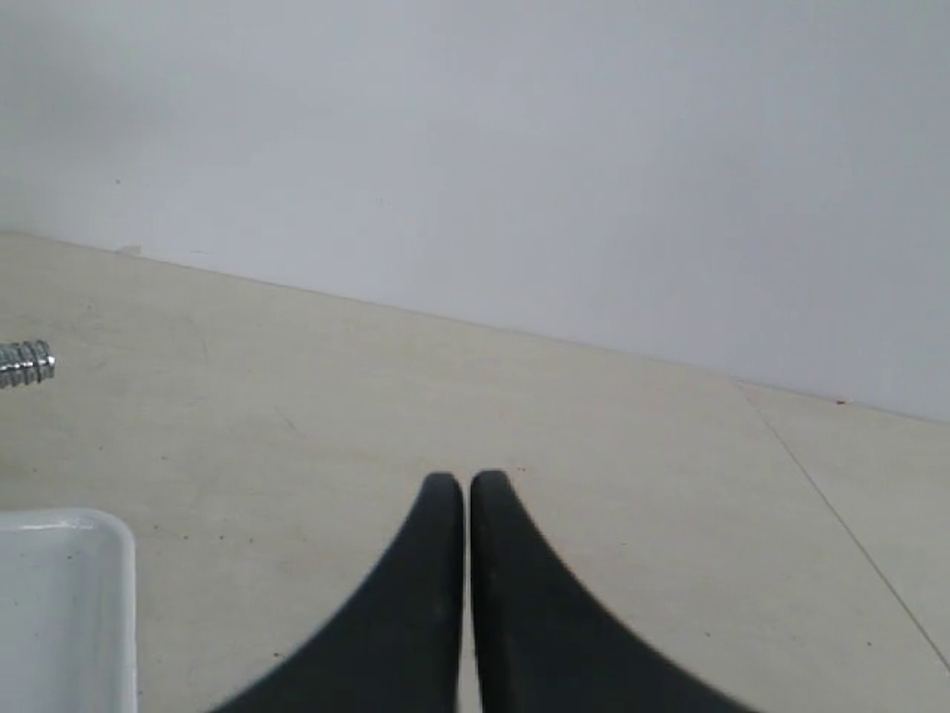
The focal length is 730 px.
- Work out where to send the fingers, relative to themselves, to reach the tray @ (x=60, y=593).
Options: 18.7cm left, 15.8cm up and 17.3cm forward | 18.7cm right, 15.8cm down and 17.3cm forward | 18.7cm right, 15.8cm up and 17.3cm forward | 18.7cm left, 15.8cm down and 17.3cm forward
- 18.7cm left, 15.8cm down and 17.3cm forward
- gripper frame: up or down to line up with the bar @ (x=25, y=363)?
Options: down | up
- down
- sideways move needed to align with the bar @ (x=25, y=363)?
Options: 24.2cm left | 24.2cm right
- 24.2cm left
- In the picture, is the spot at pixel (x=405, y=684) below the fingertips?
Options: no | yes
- yes
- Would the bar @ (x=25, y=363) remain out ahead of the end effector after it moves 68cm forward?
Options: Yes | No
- No
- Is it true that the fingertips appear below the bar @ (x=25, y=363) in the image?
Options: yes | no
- yes
